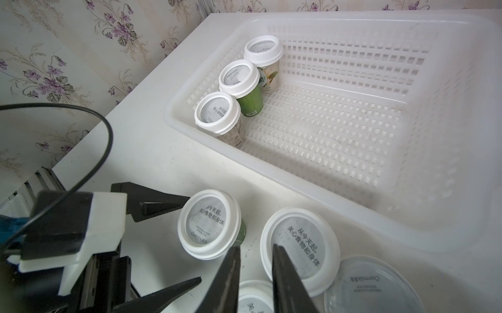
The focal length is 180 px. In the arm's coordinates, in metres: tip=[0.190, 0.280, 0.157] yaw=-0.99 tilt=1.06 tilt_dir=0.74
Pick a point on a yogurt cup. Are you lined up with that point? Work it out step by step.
Yogurt cup: at (295, 228)
Spot straight below the gripper: (285, 267)
Gap right in the picture: about 0.020 m
Gap up in the picture: about 0.029 m
Picture right, in the arm's axes = (cos(yaw), sin(yaw)) = (cos(-0.99), sin(-0.99)) = (0.549, -0.836)
Picture up, in the arm's axes = (-sin(yaw), cos(yaw)) = (0.836, 0.549)
Move = gap right * picture right + gap up * picture up = 0.020 * (0.549, -0.836) + 0.029 * (0.836, 0.549) = (0.035, -0.001) m
Target = tip + move = (0.190, 0.280) + (0.035, -0.001) = (0.225, 0.279) m
Length of the move = sqrt(0.035^2 + (-0.001)^2) = 0.035 m
Lined up (within 0.02 m)? 0.035 >= 0.02, so no
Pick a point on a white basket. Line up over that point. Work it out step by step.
White basket: at (377, 127)
Spot straight below the gripper: (285, 267)
Gap right in the picture: about 0.159 m
Gap up in the picture: about 0.177 m
Picture right, in the arm's axes = (cos(yaw), sin(yaw)) = (cos(-0.99), sin(-0.99)) = (0.549, -0.836)
Picture up, in the arm's axes = (-sin(yaw), cos(yaw)) = (0.836, 0.549)
Move = gap right * picture right + gap up * picture up = 0.159 * (0.549, -0.836) + 0.177 * (0.836, 0.549) = (0.235, -0.036) m
Target = tip + move = (0.190, 0.280) + (0.235, -0.036) = (0.425, 0.244) m
Length of the move = sqrt(0.235^2 + (-0.036)^2) = 0.238 m
Already lined up (within 0.02 m)? 0.238 >= 0.02, so no
